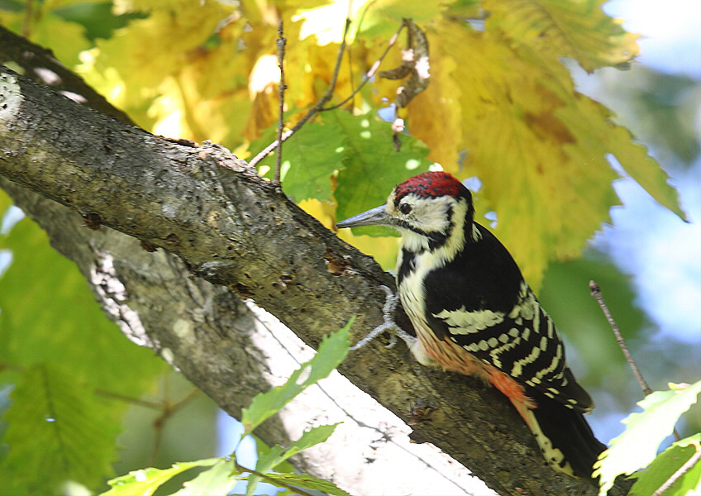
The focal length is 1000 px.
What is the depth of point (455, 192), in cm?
63.5
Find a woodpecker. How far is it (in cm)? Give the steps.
Position in the image: (483, 313)
Edge pixels: (396, 187), (589, 477)
Size in pixels = sqrt((589 - 396)^2 + (477 - 187)^2) = 348 px
True size ≈ 21.8 cm
Distance from the camera = focal length * true size / size in pixels = 1000 * 21.8 / 348 = 62.6 cm
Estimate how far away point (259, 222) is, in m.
0.54
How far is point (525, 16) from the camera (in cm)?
58.7
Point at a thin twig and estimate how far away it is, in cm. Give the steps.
Position in the image: (281, 102)
Edge pixels: (278, 184), (281, 19)
Size in pixels = sqrt((281 - 278)^2 + (184 - 19)^2) = 165 px
True size ≈ 8.7 cm
Distance from the camera = focal length * true size / size in pixels = 1000 * 8.7 / 165 = 52.7 cm
